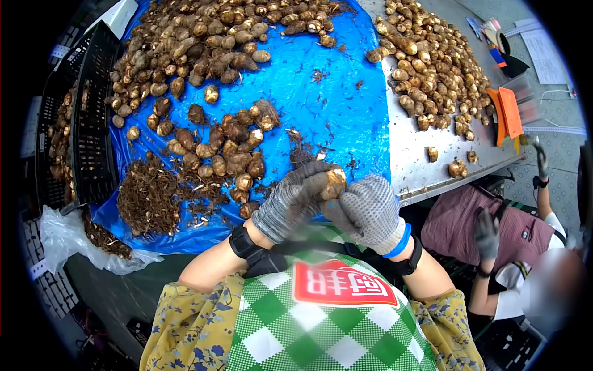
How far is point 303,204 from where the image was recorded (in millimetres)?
273

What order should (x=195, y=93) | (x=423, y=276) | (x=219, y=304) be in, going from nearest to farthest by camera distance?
1. (x=219, y=304)
2. (x=423, y=276)
3. (x=195, y=93)

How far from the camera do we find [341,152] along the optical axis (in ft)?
1.49

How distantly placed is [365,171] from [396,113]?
0.20 meters

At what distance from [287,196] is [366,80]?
406 mm

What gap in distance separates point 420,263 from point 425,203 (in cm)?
125.7

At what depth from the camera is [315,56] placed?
0.41 metres

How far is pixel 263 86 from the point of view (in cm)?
41.1

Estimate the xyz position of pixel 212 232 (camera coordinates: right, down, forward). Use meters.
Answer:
(-0.232, 0.111, 0.431)

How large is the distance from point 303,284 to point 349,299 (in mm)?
55

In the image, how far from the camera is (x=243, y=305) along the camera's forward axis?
168 mm

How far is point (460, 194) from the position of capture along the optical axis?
0.72 metres

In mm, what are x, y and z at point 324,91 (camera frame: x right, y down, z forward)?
(53, -242, 428)

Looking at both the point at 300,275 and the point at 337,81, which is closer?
the point at 300,275

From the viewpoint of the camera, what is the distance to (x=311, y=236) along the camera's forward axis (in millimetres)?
331

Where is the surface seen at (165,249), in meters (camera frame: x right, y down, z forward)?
(-0.376, 0.167, 0.393)

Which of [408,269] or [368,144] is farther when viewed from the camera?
[368,144]

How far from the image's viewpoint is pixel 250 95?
1.340ft

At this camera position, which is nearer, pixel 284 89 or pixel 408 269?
pixel 408 269

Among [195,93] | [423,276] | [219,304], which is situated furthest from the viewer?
[195,93]

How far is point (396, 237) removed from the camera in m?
0.23

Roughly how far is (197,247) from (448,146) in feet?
2.70

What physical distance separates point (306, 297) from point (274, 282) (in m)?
0.04
